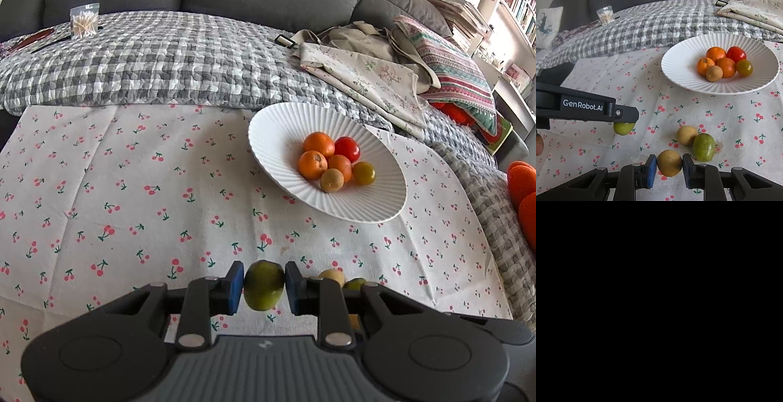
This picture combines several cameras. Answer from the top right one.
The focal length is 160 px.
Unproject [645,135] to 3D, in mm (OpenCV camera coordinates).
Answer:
(-21, 51, 237)

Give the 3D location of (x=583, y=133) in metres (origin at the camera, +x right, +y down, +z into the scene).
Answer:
(-0.145, 0.058, 0.281)

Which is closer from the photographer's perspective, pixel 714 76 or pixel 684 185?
pixel 684 185

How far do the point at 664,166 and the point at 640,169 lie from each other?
0.102 ft

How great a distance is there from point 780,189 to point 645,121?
8.69 inches

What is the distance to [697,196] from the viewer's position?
152 mm

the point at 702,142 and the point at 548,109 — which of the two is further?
the point at 702,142

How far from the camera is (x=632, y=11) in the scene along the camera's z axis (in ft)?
2.482

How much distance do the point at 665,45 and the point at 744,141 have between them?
327mm

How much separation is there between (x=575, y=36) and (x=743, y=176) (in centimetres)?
98.5

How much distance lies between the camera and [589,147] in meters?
0.250

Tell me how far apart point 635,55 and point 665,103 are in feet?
0.764

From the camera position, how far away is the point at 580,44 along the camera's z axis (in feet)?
1.812

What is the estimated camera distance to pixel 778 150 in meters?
0.158

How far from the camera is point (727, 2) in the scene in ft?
1.659

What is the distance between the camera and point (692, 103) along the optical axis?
0.850 feet

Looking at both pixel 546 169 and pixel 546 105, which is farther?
pixel 546 169

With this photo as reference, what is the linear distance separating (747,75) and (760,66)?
1.52 inches

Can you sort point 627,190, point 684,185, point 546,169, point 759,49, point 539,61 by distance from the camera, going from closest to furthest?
point 627,190, point 684,185, point 546,169, point 759,49, point 539,61

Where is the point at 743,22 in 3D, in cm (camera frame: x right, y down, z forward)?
(22.1, -21.9, 36.0)

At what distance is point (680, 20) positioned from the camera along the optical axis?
1.395 ft

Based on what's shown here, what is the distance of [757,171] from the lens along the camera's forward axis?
0.149 metres

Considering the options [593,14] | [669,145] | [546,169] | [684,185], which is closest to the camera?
[684,185]
